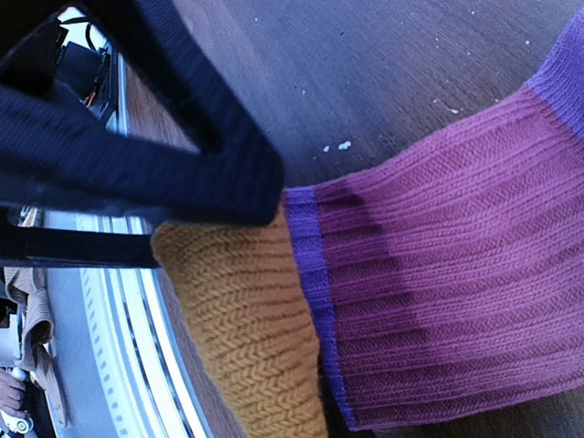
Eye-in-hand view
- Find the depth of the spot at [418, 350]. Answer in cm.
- 7.3 centimetres
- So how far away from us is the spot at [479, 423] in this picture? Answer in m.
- 0.062 metres
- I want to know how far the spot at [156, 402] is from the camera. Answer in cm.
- 14.8 centimetres
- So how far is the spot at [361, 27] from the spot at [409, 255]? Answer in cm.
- 8.9 centimetres
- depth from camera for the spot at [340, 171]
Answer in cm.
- 10.2 centimetres
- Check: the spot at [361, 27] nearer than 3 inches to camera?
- No
